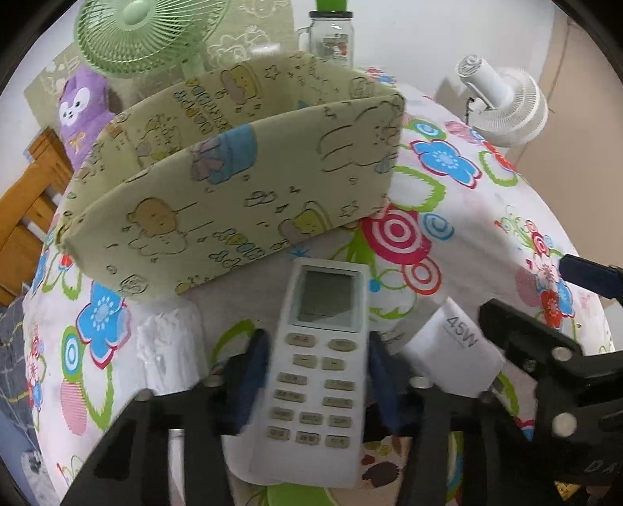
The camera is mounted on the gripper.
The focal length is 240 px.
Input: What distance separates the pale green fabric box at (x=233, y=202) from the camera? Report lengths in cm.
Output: The pale green fabric box at (x=233, y=202) has a depth from the camera of 10.8 cm.
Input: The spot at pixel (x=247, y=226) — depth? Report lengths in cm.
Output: The distance from the camera to the spot at pixel (x=247, y=226) comes out to 12.6 cm.
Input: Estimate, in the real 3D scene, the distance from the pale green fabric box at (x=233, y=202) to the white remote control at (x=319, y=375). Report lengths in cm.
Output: The 3D distance between the pale green fabric box at (x=233, y=202) and the white remote control at (x=319, y=375) comes to 8.7 cm.
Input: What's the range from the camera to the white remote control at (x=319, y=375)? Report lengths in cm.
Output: By my estimate, the white remote control at (x=319, y=375) is 9.4 cm from the camera.
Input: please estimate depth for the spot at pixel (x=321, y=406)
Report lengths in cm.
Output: From the viewpoint of this photo, the spot at pixel (x=321, y=406) is 8.4 cm away.
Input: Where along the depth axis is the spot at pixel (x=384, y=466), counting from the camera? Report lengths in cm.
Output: Along the camera's viewing axis, the spot at pixel (x=384, y=466) is 8.2 cm out.
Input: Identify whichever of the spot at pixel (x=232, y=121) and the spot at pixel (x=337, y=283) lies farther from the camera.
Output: Ranking the spot at pixel (x=232, y=121) and the spot at pixel (x=337, y=283) by depth, the farther comes out as the spot at pixel (x=232, y=121).
